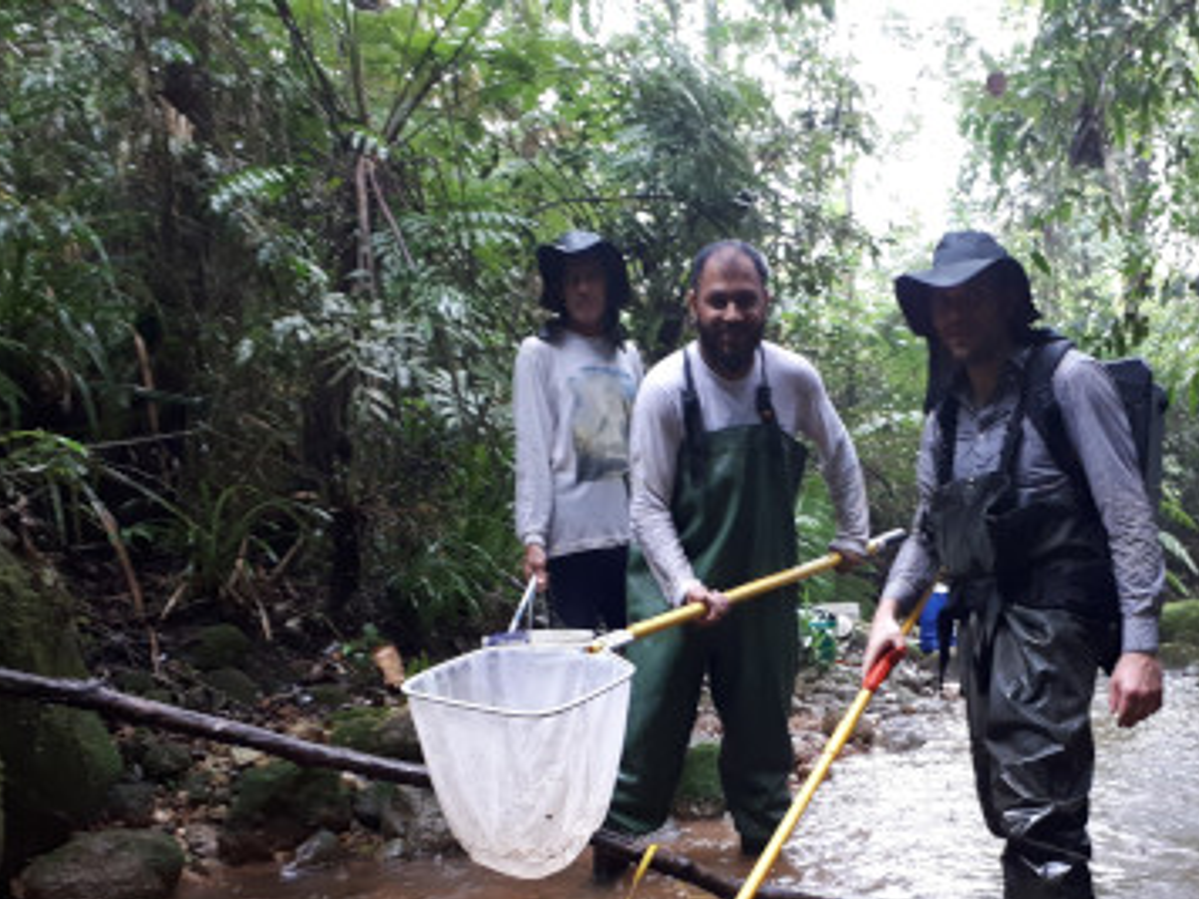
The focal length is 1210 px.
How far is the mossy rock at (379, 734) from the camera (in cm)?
474.2
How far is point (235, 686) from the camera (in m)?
5.180
